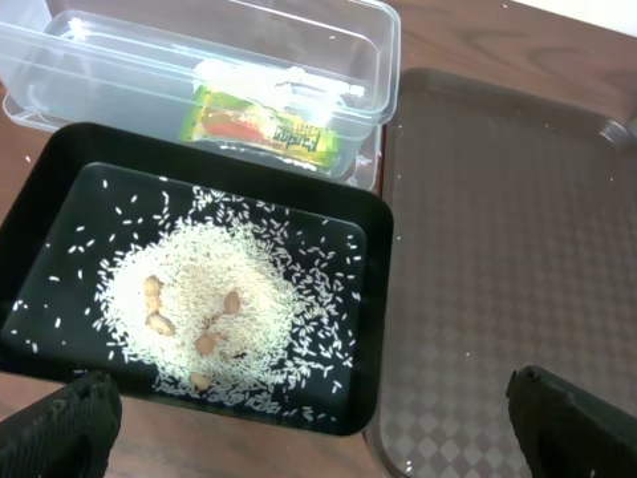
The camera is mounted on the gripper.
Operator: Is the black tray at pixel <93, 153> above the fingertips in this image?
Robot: yes
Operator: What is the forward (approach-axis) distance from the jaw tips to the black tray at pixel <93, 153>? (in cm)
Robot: 27.9 cm
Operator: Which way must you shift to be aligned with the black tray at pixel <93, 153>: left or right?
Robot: left
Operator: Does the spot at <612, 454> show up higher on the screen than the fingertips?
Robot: no
